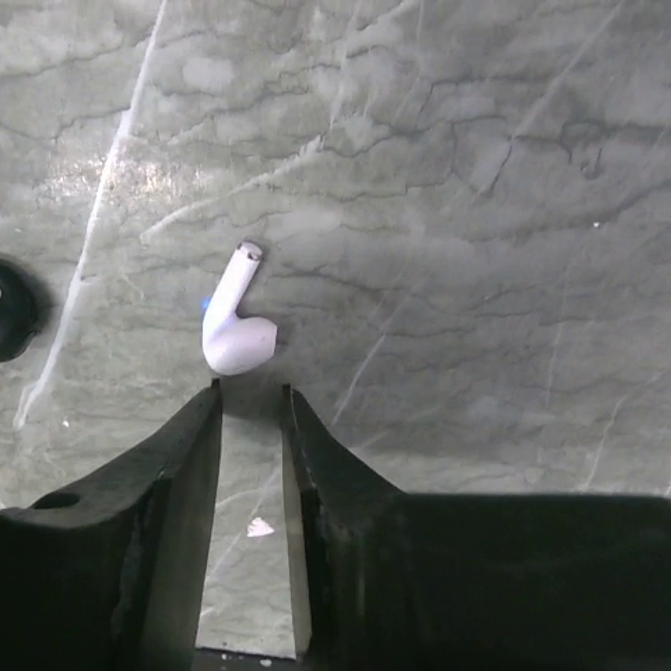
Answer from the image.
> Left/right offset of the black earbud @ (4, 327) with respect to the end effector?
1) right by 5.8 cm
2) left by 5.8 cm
2
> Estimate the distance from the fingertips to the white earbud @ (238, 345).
2.3 cm
